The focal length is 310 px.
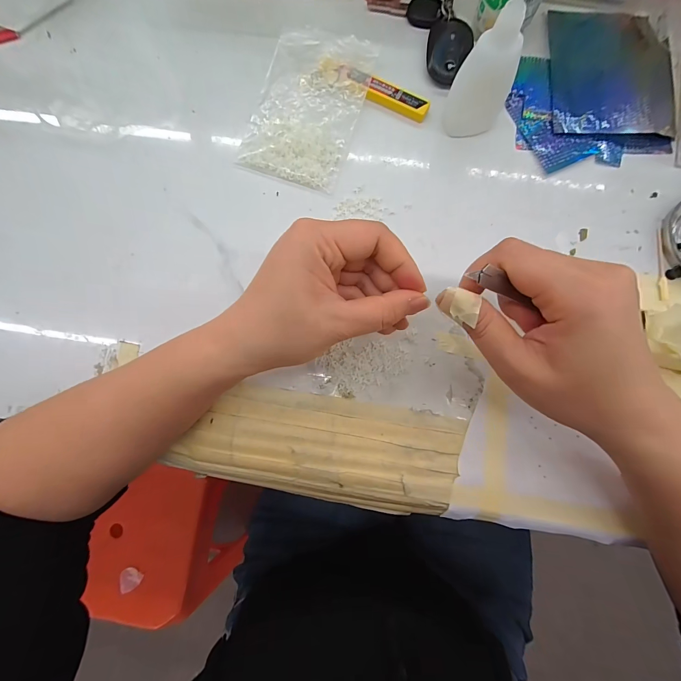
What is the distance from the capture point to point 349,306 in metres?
0.170

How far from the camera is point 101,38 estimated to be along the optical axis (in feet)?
1.195

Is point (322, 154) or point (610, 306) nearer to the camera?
point (610, 306)

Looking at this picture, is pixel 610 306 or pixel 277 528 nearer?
pixel 610 306

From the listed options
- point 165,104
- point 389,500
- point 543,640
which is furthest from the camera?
point 543,640

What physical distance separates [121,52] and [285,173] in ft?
1.110

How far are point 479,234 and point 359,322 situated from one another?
0.489 feet

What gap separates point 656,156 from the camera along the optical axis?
254 mm

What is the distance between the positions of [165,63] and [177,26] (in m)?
0.046

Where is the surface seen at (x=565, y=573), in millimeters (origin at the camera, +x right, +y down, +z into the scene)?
(665, 689, 910)

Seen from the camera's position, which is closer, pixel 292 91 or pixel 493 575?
pixel 292 91

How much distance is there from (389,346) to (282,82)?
0.795ft

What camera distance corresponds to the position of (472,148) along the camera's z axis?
262 millimetres

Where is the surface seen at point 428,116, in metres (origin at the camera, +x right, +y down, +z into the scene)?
(0.076, -0.192, 0.264)

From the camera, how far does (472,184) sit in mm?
257

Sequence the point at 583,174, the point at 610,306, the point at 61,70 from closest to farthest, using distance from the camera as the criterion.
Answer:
the point at 610,306, the point at 583,174, the point at 61,70

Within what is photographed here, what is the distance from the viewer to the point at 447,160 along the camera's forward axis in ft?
0.859

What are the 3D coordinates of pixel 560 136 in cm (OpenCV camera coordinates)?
(18.4, -17.0, 25.7)

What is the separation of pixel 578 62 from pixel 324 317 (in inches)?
12.75

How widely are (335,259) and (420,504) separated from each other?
0.181 m

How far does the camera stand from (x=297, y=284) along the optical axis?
15.9cm

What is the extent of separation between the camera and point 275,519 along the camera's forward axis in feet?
1.354

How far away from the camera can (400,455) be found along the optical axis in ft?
0.724
